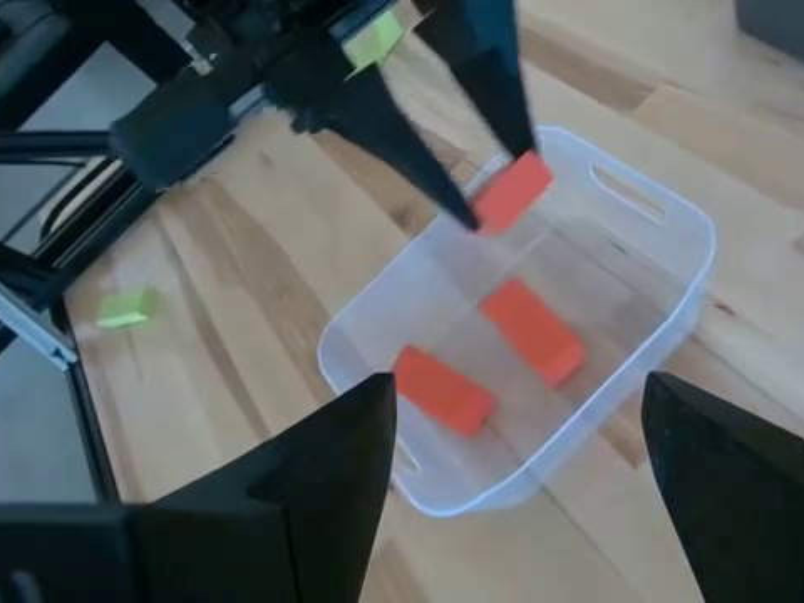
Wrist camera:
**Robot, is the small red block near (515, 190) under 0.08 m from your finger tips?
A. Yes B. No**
B. No

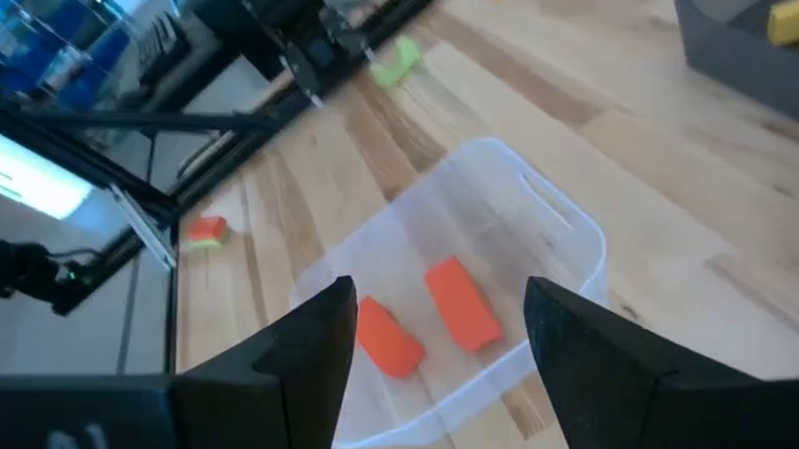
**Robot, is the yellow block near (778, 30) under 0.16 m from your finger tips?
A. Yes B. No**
B. No

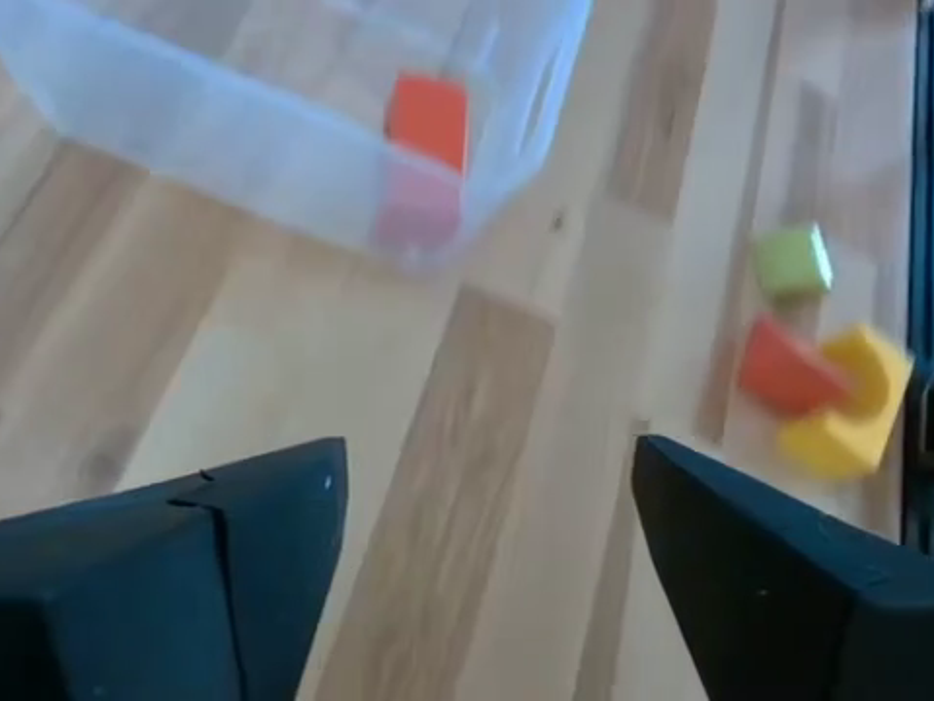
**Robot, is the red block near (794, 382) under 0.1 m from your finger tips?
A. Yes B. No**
B. No

